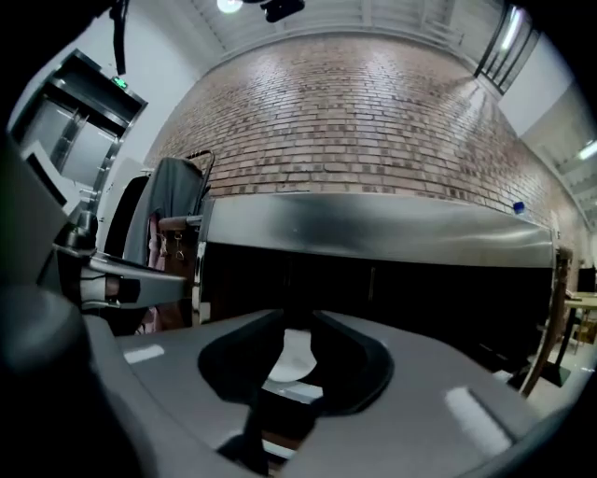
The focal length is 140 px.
The point at column 323, row 135 lies at roughly 28in from the camera.
The camera depth at the point at column 201, row 305 is 8in.
Seen from the camera, the point at column 186, row 162 lies at a depth of 21in.
The point at column 285, row 155 is at a depth of 30in.
Seen from the camera, the point at column 368, row 200 lies at a depth of 6in.
Measured from the camera, the farther of the point at column 200, row 220 and the point at column 247, row 217 is the point at column 200, row 220.
